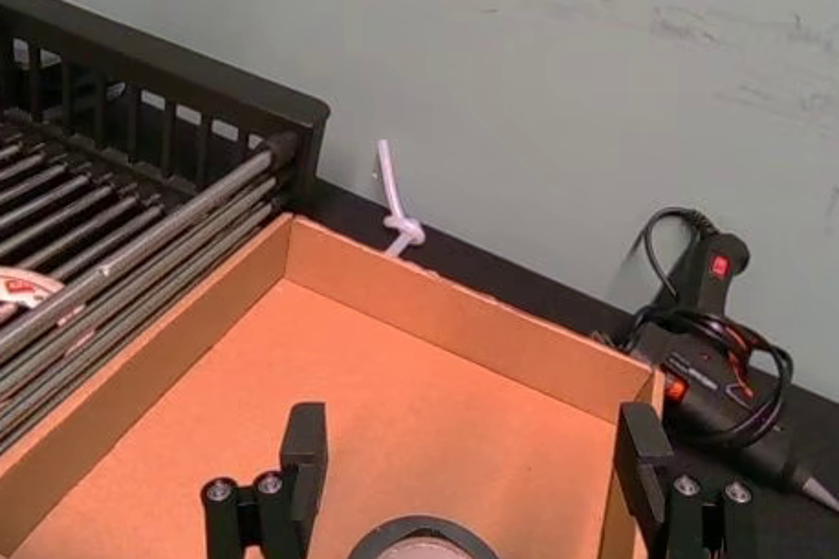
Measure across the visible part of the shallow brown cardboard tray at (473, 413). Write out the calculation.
Actual span ≈ 25.7 cm
Edge pixels: (9, 450), (655, 382)
Span in pixels = √((655 − 9)² + (450 − 382)²) = 650 px
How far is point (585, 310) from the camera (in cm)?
42.8
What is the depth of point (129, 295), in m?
0.26
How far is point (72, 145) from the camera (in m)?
0.41
